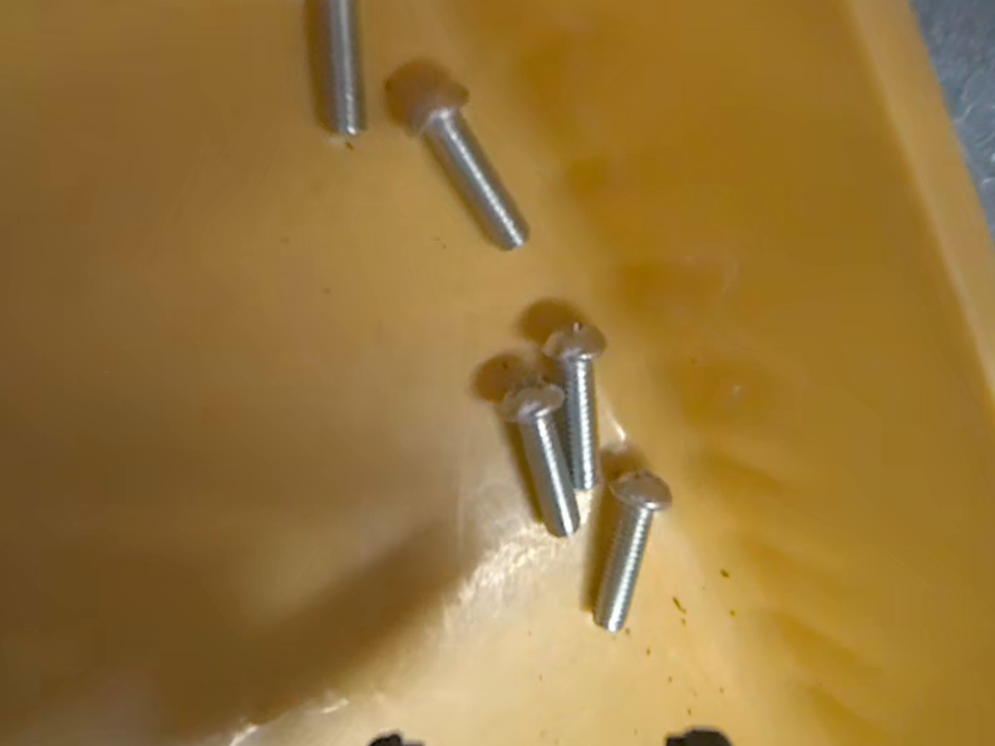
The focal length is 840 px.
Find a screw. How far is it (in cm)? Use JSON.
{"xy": [641, 495], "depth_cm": 13.6}
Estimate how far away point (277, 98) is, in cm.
11.4
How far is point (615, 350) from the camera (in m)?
0.133
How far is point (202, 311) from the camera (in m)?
0.113
